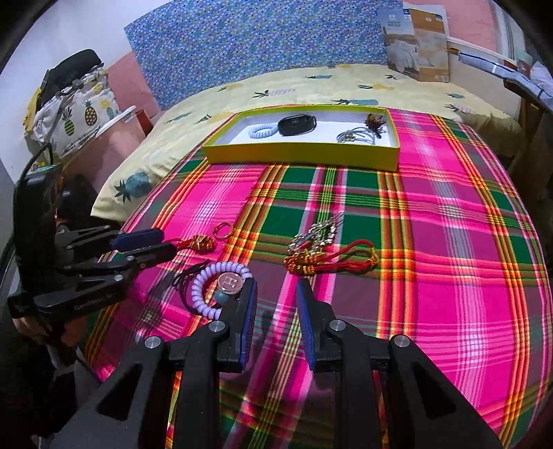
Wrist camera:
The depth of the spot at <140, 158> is 0.64 metres.
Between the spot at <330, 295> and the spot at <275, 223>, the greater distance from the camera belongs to the spot at <275, 223>.
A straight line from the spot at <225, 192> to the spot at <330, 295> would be 0.18 metres long.
